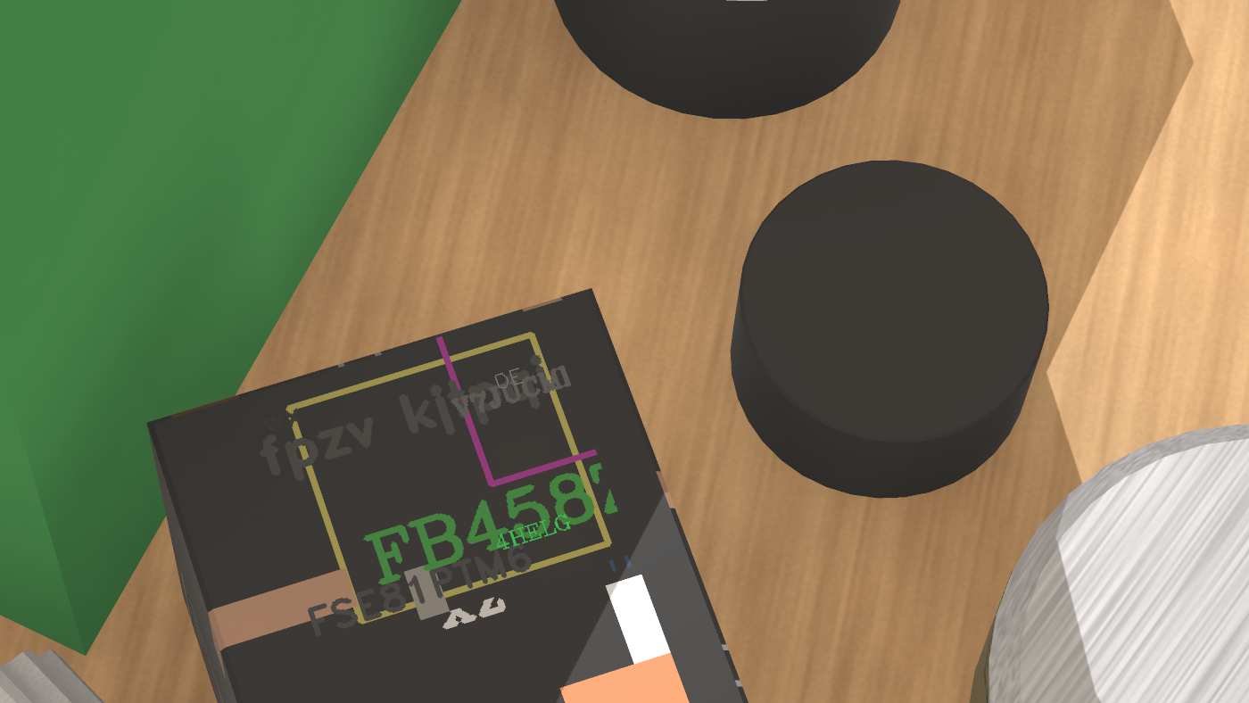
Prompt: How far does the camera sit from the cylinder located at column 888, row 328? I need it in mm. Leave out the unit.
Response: 576

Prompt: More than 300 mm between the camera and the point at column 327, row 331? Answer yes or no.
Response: yes

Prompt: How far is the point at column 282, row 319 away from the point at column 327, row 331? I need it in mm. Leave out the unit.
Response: 8

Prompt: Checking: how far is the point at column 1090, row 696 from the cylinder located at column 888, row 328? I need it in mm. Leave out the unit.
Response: 69

